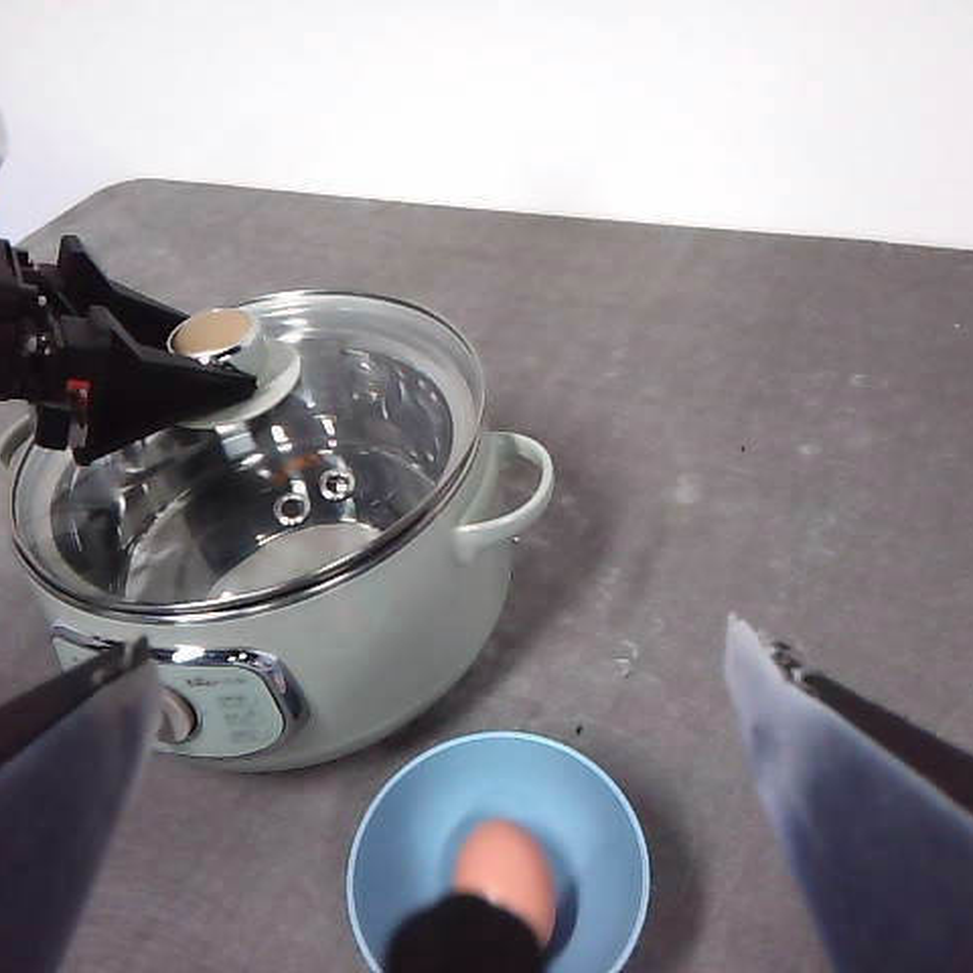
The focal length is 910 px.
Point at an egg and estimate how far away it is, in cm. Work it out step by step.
Position in the image: (505, 870)
Opposite edges: (464, 842), (555, 899)
Size in pixels = sqrt((555 - 464)**2 + (899 - 842)**2) = 107 px
Physical size ~ 4.3 cm
Distance from the camera = focal length * physical size / size in pixels = 910 * 4.3 / 107 = 36.6 cm
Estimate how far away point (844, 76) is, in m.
0.689
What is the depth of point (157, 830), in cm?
45.5
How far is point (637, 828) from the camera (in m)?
0.368
